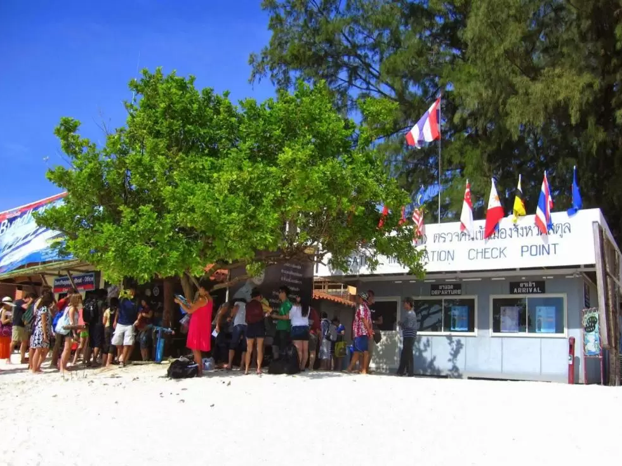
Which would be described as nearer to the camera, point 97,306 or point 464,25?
point 97,306

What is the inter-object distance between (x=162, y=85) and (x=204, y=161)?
222 cm

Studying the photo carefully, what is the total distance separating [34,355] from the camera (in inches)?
531

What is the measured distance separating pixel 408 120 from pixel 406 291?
33.0 ft

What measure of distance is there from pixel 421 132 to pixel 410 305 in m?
5.12

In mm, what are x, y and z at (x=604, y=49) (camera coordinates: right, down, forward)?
(9304, -5834, 19522)

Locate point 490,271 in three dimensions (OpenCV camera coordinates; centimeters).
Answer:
(433, 92, 1489)

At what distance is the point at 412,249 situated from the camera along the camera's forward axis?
43.6ft

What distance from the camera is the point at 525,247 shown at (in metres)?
13.9

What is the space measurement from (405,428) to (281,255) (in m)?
6.47

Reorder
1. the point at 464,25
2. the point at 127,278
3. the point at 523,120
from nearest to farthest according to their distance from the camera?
the point at 127,278, the point at 523,120, the point at 464,25

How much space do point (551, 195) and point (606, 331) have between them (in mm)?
9539

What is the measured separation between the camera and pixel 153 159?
40.2 ft

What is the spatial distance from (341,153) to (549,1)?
1269cm

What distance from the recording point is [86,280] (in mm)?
19116

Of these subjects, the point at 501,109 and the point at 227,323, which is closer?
the point at 227,323

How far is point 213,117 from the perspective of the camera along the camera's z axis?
13.2 m

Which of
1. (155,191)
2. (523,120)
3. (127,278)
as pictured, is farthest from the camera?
(523,120)

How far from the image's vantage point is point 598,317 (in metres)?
12.8

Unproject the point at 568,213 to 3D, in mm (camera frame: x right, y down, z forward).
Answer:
(5567, -425, 13322)

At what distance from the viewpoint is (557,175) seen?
21.4 meters

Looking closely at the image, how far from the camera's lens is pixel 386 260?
1585 centimetres
